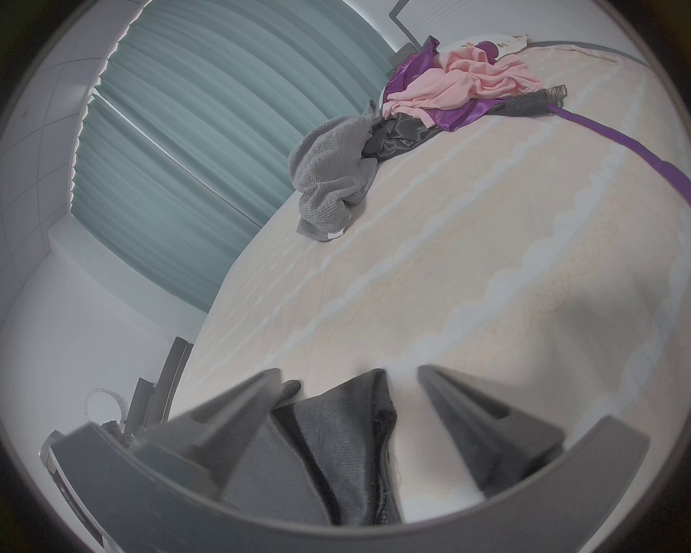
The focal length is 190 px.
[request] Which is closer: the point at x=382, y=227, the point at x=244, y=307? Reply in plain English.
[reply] For the point at x=382, y=227 versus the point at x=244, y=307, closer to the camera is the point at x=382, y=227.
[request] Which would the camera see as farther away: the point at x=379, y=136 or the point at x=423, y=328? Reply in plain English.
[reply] Between the point at x=423, y=328 and the point at x=379, y=136, the one that lies farther from the camera is the point at x=379, y=136.
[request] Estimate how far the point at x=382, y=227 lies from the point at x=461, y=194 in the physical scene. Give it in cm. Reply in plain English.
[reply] The point at x=461, y=194 and the point at x=382, y=227 sit about 8.3 centimetres from each other.
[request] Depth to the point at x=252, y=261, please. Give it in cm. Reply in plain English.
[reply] From the lens, the point at x=252, y=261 is about 62.8 centimetres away.
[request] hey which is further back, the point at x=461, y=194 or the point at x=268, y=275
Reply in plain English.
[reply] Of the point at x=461, y=194 and the point at x=268, y=275, the more distant from the viewpoint is the point at x=268, y=275.
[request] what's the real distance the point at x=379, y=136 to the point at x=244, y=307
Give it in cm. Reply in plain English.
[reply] Going straight from the point at x=379, y=136 to the point at x=244, y=307 covers 44.5 centimetres.
